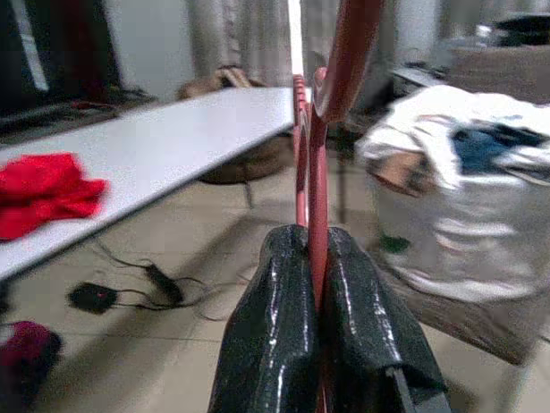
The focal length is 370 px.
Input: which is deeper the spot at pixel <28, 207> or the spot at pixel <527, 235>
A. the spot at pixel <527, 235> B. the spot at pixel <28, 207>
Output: A. the spot at pixel <527, 235>
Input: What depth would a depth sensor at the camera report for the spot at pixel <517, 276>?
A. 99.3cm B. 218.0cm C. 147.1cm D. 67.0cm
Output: D. 67.0cm
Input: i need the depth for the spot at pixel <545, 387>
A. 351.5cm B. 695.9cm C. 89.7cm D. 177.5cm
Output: C. 89.7cm
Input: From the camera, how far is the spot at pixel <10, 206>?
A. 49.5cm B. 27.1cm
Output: A. 49.5cm
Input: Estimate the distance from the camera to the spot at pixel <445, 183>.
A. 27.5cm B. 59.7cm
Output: B. 59.7cm
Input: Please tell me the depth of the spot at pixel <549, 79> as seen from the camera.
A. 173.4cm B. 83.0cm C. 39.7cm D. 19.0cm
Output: B. 83.0cm
